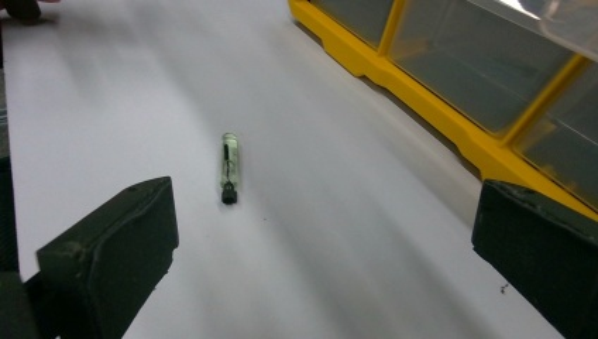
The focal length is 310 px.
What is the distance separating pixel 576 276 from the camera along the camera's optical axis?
0.064 m

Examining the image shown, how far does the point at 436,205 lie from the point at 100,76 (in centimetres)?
26.6

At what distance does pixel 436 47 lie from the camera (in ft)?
0.716

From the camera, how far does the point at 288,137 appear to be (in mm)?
221

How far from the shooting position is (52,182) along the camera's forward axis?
173 mm

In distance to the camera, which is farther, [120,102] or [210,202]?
[120,102]

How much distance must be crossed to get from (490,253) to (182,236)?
139 mm

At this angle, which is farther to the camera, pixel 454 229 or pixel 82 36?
pixel 82 36

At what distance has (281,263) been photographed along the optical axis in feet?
0.521

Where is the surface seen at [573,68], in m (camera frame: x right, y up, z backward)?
(0.142, 0.052, -0.156)

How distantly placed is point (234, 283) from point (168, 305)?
3.1 cm

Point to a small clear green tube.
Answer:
(229, 168)

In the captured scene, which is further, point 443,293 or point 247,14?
point 247,14

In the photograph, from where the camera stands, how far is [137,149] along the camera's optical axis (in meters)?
0.197

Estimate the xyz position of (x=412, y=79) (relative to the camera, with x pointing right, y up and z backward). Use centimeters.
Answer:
(9.1, 7.2, -24.3)

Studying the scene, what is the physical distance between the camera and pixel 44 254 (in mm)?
53

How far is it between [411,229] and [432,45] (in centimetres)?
13.4

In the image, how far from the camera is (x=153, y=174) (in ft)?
0.610
